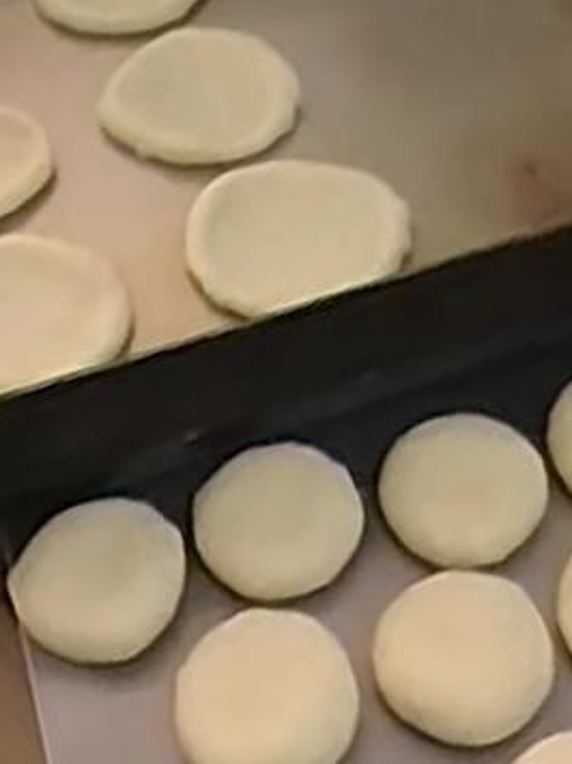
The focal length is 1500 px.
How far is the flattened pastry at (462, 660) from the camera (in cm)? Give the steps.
Endpoints: (371, 660), (555, 660)
Physical span ≈ 7.0 cm
Span in the image = 555 - 371 = 184 px
Depth = focal length * physical span / span in the image = 1500 * 7.0 / 184 = 57.1 cm
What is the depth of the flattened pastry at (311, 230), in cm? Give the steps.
Endpoints: (188, 270), (404, 200)
Physical span ≈ 10.5 cm
Span in the image = sqrt((404 - 188)^2 + (270 - 200)^2) = 227 px
Depth = focal length * physical span / span in the image = 1500 * 10.5 / 227 = 69.4 cm
